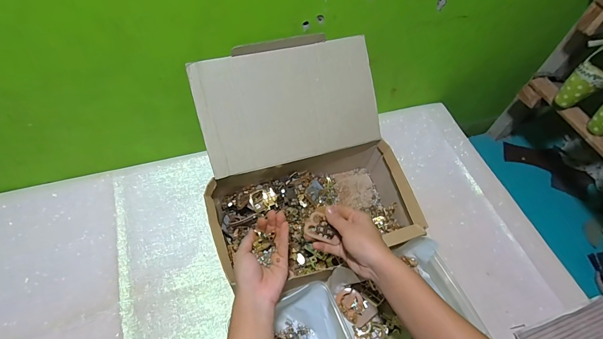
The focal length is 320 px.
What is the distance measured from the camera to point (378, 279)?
0.40 metres

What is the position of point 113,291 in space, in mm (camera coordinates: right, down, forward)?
(-312, 203, 531)

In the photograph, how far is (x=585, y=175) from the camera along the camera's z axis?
92.6 cm

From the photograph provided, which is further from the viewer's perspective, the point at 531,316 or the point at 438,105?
the point at 438,105

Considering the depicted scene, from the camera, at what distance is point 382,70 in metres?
0.69

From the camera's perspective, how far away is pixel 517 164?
3.046 feet

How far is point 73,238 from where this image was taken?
579 millimetres

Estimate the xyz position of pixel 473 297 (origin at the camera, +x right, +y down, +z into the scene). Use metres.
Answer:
(0.315, 0.234, 0.586)

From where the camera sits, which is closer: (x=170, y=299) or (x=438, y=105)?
(x=170, y=299)

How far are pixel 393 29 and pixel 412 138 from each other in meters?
0.26

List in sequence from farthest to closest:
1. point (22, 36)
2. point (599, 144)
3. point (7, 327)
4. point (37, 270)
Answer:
1. point (599, 144)
2. point (37, 270)
3. point (7, 327)
4. point (22, 36)

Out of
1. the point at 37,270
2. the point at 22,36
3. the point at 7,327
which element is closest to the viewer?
the point at 22,36

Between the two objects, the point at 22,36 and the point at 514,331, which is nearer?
the point at 22,36

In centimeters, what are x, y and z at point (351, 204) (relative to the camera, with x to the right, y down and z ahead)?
(10.2, 7.1, 65.3)

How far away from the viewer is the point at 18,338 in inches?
19.15

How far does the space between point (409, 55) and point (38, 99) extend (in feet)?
2.15

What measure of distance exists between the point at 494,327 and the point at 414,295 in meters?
0.30

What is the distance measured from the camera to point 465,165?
2.352 feet

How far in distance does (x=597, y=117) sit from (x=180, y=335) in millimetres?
866

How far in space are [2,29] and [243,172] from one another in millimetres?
357

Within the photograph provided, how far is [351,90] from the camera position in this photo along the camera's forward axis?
1.932 feet

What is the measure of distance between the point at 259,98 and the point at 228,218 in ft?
0.74

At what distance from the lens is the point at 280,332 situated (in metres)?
0.51
